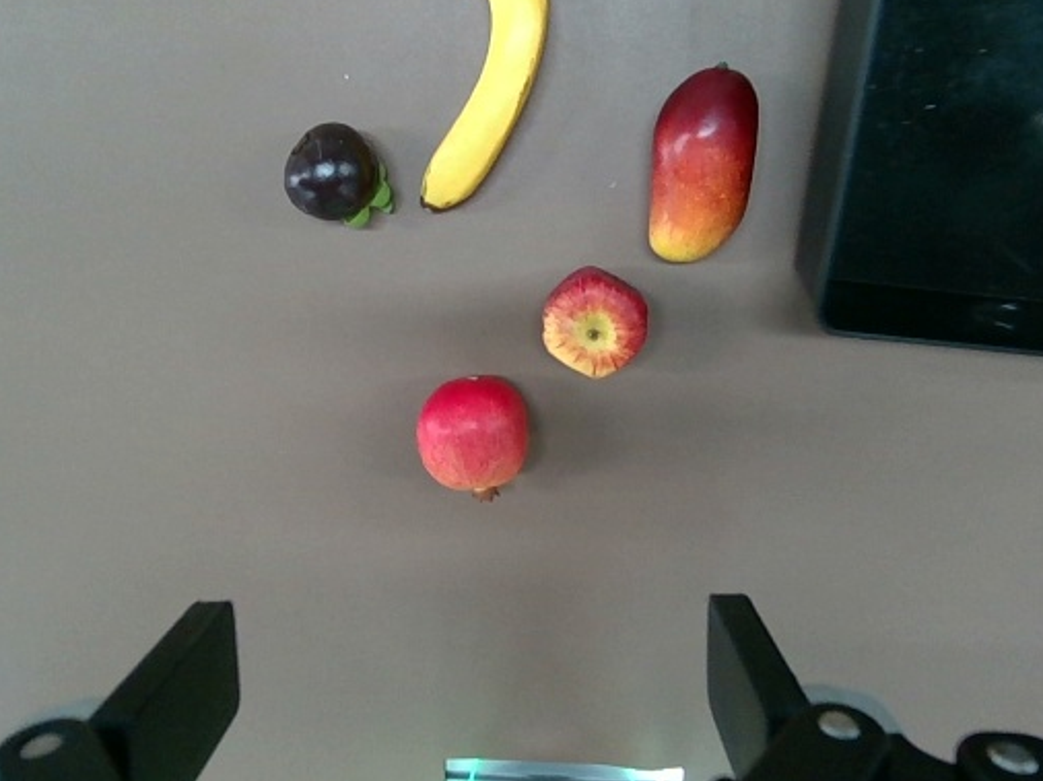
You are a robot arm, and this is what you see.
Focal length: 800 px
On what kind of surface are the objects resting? A plain, grey-brown flat surface.
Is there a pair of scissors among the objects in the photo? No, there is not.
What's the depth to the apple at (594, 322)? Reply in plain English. I'd say 507mm.
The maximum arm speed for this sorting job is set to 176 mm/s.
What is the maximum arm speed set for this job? 176 mm/s.
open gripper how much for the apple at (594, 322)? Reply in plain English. 65mm, roughly.
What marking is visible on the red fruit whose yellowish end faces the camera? It has reddish streaks radiating outward from a yellowish-green centre.
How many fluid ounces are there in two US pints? There are 32 US fluid ounces in two US pints.
